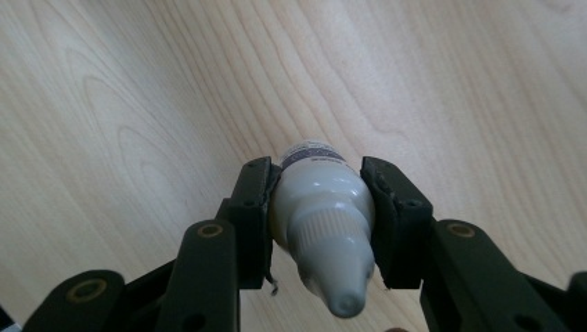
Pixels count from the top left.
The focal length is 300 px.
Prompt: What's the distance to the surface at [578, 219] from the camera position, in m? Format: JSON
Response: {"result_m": 0.167}

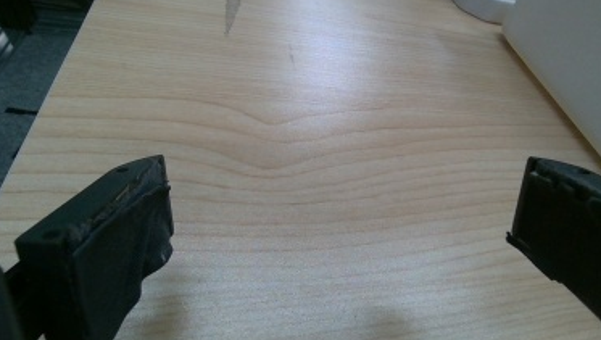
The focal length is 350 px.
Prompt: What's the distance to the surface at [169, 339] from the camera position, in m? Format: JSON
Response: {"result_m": 0.099}

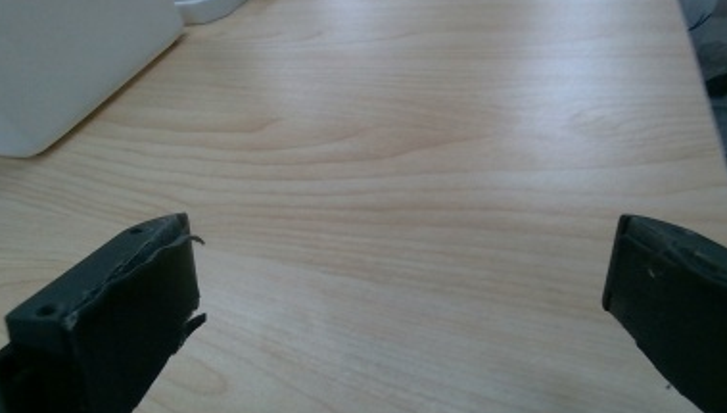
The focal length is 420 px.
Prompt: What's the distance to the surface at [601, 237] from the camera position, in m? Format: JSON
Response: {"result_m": 0.142}

